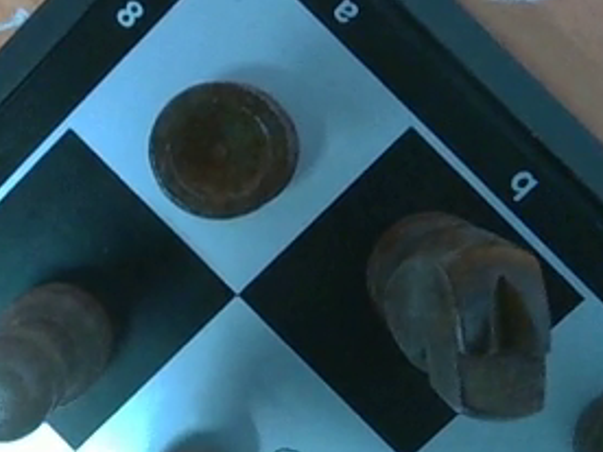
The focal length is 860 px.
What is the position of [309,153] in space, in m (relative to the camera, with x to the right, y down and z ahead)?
(0.001, -0.009, 0.112)

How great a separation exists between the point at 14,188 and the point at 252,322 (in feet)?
0.120

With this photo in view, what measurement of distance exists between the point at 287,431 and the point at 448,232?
0.122 ft

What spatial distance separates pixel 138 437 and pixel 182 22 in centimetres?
5.6

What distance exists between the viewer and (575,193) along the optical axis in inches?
4.47

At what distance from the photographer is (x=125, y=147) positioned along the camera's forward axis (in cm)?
11.2

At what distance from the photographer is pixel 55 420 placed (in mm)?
115

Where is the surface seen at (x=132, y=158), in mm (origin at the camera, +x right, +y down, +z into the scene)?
(-23, -9, 112)

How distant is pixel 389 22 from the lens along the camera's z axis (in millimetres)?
111

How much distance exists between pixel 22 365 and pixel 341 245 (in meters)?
0.044

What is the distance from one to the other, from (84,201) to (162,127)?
3.5cm

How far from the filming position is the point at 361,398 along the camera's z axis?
0.379ft

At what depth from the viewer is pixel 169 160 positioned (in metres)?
0.081

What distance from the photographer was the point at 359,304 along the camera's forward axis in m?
0.114

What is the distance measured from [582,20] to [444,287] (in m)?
0.064

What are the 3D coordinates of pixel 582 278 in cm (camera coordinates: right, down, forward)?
(3.5, 0.7, 11.5)

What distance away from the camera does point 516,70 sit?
0.113 m

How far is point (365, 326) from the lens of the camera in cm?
11.5
